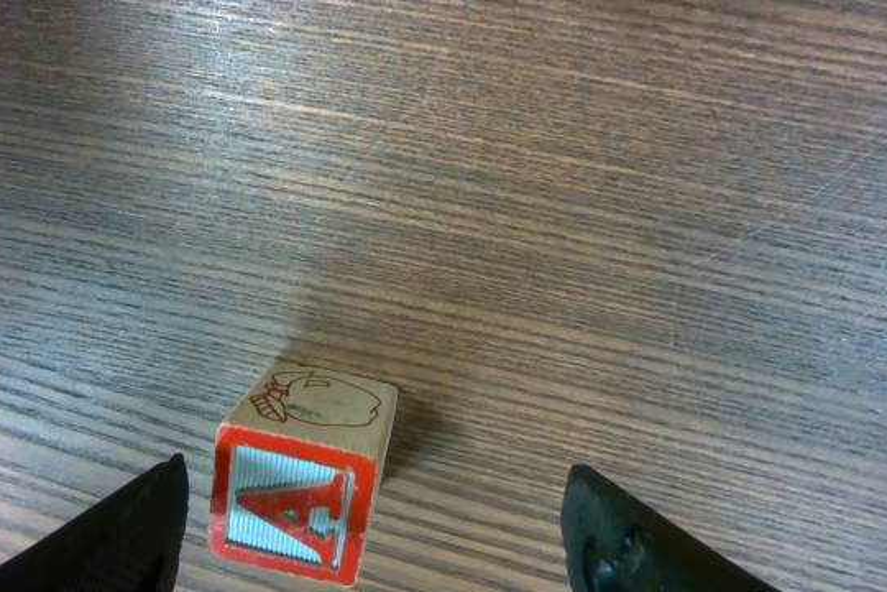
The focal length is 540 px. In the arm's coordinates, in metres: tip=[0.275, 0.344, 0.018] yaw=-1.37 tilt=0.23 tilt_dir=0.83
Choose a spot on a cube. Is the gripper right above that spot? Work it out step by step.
Cube: at (304, 433)
Spot straight below the gripper: (373, 490)
Offset right in the picture ≈ -0.014 m
Offset up in the picture ≈ 0.009 m
Picture right, in the arm's axes = (cos(yaw), sin(yaw)) = (cos(-1.37), sin(-1.37)) = (0.199, -0.980)
Picture up, in the arm's axes = (-sin(yaw), cos(yaw)) = (0.980, 0.199)
Move = offset right × picture right + offset up × picture up = -0.014 × (0.199, -0.980) + 0.009 × (0.980, 0.199) = (0.006, 0.016) m
New position = tip + move = (0.275, 0.344) + (0.006, 0.016) = (0.281, 0.360) m
Length of the move = √(0.006² + 0.016²) = 0.017 m
Lined up (within 0.02 m)? 0.017 < 0.02, so yes
